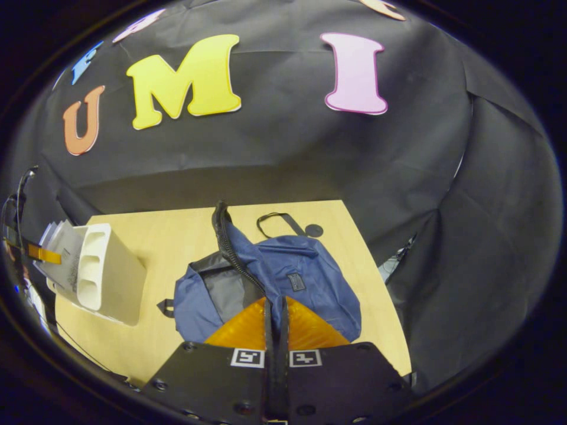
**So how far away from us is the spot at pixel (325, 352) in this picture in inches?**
About 2.4 inches.

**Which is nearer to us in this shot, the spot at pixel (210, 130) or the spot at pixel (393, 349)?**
The spot at pixel (393, 349).

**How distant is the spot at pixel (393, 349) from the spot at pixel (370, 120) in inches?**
About 26.1 inches.

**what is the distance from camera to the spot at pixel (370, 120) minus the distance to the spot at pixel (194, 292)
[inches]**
About 3.2 inches.

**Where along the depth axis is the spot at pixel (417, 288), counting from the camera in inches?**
About 30.4 inches.

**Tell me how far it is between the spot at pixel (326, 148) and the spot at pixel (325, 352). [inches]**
About 22.0 inches.

